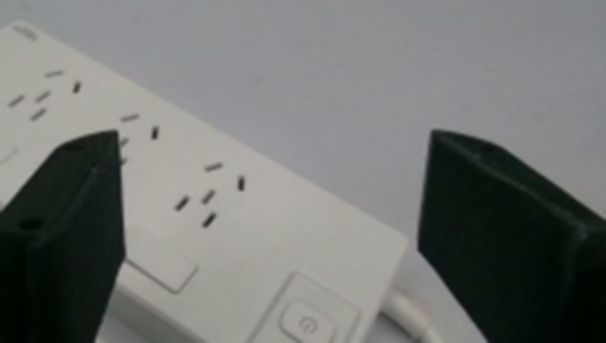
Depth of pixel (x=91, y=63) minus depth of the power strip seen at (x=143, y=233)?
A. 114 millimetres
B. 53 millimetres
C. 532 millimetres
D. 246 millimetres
B
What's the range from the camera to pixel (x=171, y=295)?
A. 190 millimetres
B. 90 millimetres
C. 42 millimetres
A
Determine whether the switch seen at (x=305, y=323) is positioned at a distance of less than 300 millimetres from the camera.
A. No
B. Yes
B
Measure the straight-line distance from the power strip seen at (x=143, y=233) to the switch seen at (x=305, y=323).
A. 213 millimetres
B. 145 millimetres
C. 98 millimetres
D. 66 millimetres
D
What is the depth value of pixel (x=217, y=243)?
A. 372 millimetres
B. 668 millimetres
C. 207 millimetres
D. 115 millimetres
C
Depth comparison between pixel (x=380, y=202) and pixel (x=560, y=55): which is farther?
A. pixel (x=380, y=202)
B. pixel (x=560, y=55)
B
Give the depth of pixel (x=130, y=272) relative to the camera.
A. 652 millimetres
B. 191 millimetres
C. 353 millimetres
B
